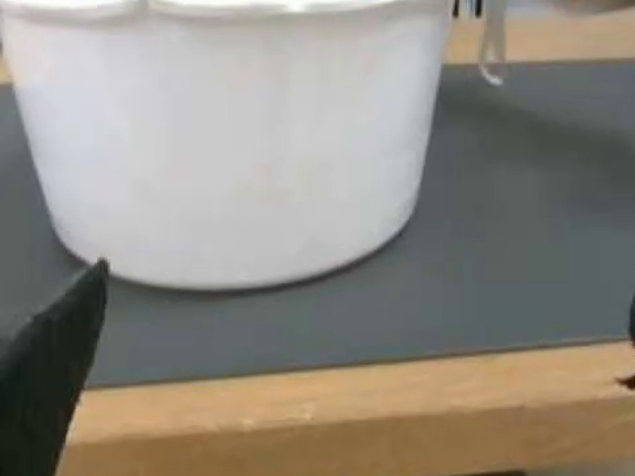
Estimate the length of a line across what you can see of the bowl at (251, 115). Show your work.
Real size ≈ 18.6 cm
Edges: (22, 119), (434, 113)
Size in the image = √((434 - 22)² + (119 - 113)²) = 412 px
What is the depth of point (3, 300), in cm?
28.3
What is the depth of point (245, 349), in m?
0.26
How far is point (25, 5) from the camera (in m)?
0.23
